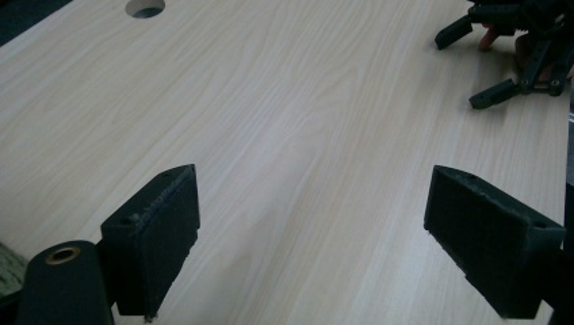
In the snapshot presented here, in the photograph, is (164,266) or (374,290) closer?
(164,266)

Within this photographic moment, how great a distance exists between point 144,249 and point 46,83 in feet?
1.13

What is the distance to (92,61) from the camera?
12.81 inches

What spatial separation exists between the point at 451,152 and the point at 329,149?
0.12m

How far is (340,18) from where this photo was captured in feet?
1.27

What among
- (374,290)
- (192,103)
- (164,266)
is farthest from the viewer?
(192,103)

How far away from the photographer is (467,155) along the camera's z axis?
0.29 meters

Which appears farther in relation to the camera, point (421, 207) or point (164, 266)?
point (421, 207)

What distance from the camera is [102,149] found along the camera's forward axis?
0.897ft

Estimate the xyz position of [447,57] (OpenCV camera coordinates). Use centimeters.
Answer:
(20.2, -13.0, 36.3)

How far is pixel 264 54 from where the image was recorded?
34.5 centimetres

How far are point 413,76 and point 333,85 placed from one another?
0.10 meters

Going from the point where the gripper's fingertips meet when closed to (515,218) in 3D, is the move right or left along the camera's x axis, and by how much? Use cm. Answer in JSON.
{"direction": "right", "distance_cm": 4.1}

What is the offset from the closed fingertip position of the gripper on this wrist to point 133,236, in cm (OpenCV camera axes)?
(-4.3, 0.9, -5.1)

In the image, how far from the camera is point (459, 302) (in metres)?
0.23

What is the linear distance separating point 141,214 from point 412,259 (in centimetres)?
23.4

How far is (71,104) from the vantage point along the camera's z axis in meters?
0.30

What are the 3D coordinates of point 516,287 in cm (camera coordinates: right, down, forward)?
(5.2, 2.8, 6.5)

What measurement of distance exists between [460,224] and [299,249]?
17.2 cm

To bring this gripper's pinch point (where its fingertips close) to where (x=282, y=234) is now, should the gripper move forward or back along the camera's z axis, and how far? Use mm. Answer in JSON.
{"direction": "forward", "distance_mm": 132}

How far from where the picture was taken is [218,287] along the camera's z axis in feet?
0.73

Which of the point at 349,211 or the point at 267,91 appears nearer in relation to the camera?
the point at 349,211

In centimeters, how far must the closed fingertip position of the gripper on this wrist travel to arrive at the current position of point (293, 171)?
16.1

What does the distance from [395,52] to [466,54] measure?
9.1 centimetres

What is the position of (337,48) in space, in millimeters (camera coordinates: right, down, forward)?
(64, -140, 359)

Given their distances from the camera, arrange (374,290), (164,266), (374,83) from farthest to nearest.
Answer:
(374,83) → (374,290) → (164,266)

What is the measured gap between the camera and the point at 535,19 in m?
0.29
